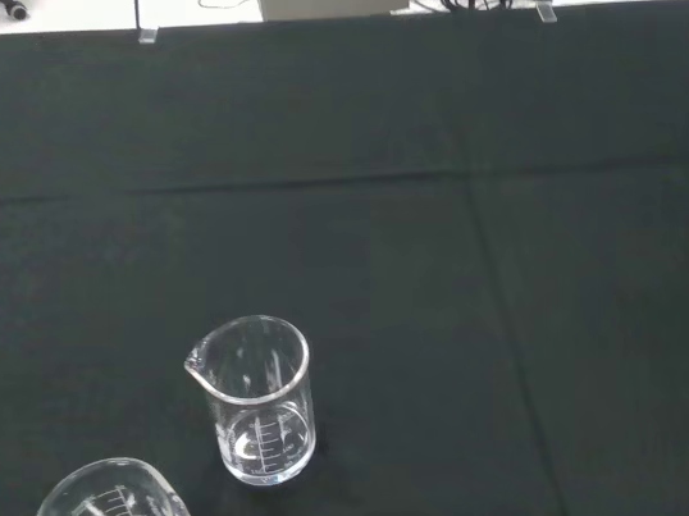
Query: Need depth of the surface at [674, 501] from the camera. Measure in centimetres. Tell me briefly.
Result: The depth of the surface at [674, 501] is 49.7 centimetres.
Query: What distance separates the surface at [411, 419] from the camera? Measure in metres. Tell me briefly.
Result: The camera is separated from the surface at [411, 419] by 0.549 metres.
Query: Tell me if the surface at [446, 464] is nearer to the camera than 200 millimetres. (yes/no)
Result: no
